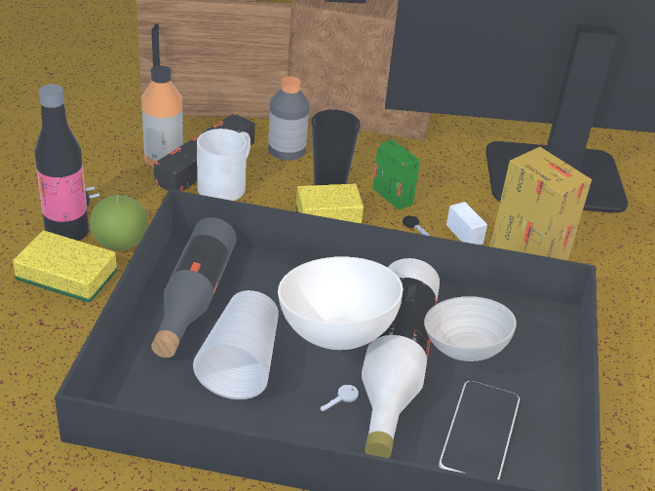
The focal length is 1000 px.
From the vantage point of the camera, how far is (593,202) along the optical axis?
1579 mm

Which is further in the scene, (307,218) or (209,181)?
(209,181)

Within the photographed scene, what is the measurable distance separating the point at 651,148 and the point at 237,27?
0.745 meters

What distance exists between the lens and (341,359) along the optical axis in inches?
50.43

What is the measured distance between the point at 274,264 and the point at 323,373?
0.712ft

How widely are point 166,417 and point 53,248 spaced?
1.227 ft

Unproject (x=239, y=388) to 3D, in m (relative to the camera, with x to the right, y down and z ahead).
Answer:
(-0.107, 0.174, 1.224)

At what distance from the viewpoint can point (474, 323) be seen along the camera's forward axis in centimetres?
128.1

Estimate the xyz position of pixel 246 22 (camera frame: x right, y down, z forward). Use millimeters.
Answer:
(-129, -353, 1594)

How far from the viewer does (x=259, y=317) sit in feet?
3.998

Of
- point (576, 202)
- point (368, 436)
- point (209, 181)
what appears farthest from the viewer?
point (209, 181)

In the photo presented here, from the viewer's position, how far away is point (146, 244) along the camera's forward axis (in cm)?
133.4

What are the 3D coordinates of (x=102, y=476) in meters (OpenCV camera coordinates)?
(-0.249, 0.257, 1.121)

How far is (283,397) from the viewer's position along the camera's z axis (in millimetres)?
1224

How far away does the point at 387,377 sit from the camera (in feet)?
3.853

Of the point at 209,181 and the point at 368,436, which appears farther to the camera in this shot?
the point at 209,181

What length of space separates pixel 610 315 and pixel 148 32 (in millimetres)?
832

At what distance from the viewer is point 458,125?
1.745 meters

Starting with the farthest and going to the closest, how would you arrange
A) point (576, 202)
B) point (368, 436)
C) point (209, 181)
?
1. point (209, 181)
2. point (576, 202)
3. point (368, 436)

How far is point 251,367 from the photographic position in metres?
1.243

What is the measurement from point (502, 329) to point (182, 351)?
0.404 metres

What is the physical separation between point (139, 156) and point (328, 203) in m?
0.333
